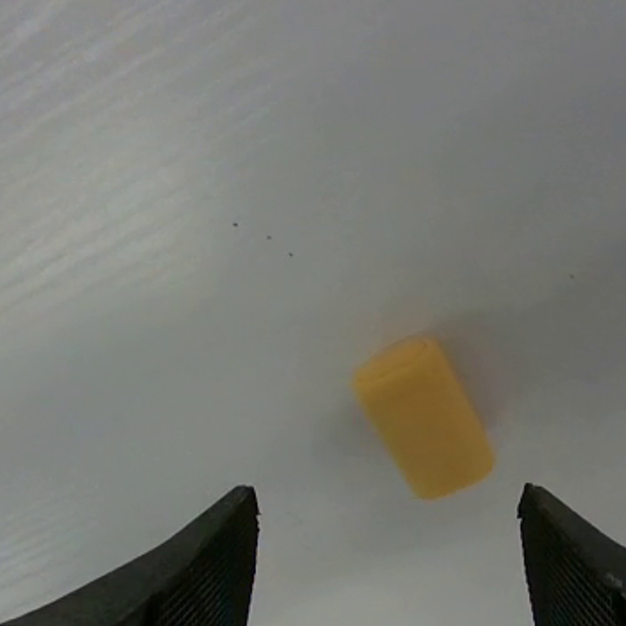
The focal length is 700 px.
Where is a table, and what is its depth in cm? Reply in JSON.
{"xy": [95, 197], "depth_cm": 15.2}
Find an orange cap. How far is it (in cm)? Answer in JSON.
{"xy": [422, 414], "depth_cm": 17.3}
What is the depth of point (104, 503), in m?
0.194
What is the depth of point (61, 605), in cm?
8.8
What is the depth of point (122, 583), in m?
0.095
